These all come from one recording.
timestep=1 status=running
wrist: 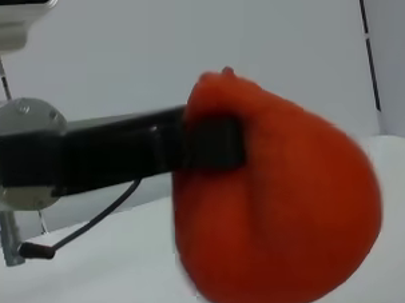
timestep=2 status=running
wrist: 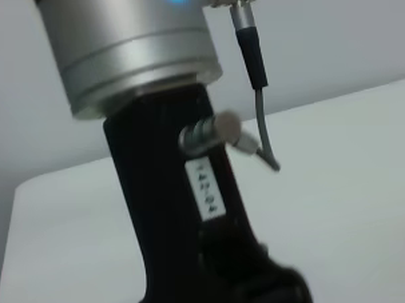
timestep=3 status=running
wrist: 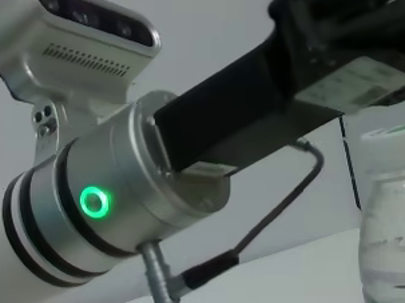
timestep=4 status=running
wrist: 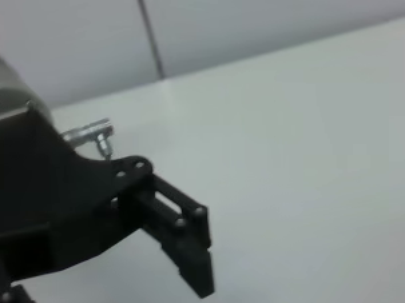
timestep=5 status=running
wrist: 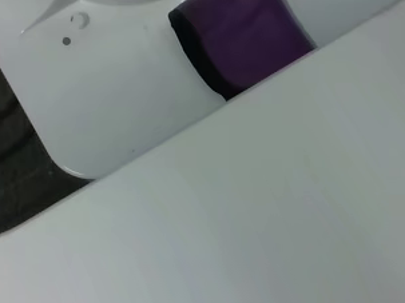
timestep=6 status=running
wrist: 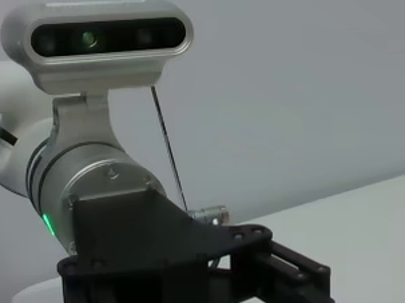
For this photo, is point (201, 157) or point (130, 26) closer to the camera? Point (130, 26).
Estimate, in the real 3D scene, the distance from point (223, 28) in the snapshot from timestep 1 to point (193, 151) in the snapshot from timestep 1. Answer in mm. 590 millimetres.
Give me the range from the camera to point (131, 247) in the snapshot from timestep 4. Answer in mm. 547 millimetres.
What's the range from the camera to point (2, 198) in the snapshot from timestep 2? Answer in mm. 907 millimetres.
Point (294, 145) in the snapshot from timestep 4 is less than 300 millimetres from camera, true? No.
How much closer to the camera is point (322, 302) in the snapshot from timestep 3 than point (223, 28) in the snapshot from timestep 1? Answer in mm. 151 millimetres.
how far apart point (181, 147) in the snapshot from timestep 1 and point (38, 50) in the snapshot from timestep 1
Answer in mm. 559 millimetres.
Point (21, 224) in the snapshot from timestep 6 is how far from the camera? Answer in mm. 826 millimetres.
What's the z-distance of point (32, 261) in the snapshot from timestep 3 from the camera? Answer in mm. 366 millimetres.
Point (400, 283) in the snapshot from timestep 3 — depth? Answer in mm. 392 millimetres.
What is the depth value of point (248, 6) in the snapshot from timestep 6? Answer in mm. 828 millimetres.
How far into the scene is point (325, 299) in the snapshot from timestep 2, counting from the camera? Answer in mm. 521 millimetres.
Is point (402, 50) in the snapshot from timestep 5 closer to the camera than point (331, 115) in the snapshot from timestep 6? Yes.
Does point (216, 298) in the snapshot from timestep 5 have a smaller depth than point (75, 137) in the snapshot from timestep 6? Yes.
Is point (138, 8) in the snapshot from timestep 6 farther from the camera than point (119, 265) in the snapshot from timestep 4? No.
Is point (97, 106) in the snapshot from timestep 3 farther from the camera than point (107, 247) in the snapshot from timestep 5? Yes.
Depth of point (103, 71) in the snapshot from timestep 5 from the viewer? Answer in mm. 797 millimetres.
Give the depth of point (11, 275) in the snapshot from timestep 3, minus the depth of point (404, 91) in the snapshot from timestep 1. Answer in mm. -517 millimetres.
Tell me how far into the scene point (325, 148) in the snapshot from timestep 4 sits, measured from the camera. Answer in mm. 610 millimetres.
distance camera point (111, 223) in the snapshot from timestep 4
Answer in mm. 336 millimetres.
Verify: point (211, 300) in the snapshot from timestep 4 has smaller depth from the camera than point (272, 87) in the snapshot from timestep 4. Yes.
